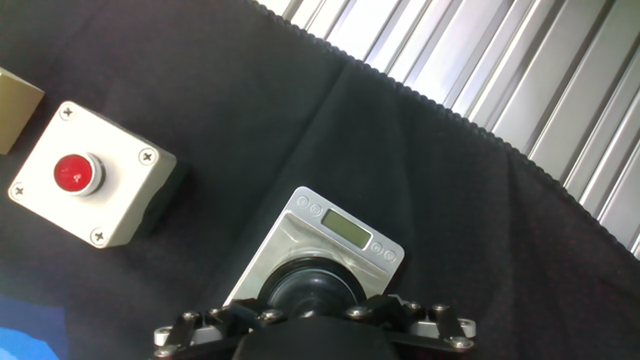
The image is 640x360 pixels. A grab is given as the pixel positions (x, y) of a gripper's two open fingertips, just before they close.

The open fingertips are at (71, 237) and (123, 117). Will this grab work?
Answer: Yes

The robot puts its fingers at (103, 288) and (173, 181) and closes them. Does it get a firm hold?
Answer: No

